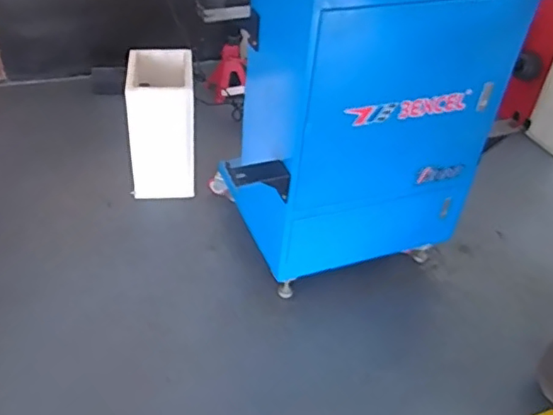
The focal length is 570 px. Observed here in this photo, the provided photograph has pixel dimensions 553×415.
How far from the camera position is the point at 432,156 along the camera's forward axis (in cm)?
156.3

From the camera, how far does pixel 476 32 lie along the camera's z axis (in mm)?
1366

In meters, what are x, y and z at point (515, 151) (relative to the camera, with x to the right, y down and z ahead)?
(1.088, -0.258, 2.627)

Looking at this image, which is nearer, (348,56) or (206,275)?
(348,56)

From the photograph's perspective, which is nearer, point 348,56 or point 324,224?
point 348,56

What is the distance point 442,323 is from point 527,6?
0.898 m

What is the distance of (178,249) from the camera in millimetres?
1913

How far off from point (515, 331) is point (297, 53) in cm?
104.4

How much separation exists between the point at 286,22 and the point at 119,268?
1012 mm

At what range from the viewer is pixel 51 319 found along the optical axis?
1.610m

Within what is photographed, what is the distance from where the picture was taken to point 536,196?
235.3 cm

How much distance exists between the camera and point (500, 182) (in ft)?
7.971

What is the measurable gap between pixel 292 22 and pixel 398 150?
17.56 inches

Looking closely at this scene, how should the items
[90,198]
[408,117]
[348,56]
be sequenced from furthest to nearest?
[90,198] → [408,117] → [348,56]

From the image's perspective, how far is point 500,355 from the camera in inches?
64.51

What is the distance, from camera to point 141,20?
266.1 centimetres

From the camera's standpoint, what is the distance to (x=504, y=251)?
6.672 feet

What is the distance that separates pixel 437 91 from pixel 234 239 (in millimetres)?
843

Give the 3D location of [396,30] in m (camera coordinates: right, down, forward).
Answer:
(0.271, -0.401, 1.276)

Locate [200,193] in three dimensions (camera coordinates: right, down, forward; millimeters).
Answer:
(-293, -53, 2152)

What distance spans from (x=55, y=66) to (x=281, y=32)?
1722 millimetres

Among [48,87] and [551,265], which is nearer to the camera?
[551,265]

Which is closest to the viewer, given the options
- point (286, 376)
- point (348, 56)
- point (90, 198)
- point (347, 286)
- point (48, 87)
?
point (348, 56)
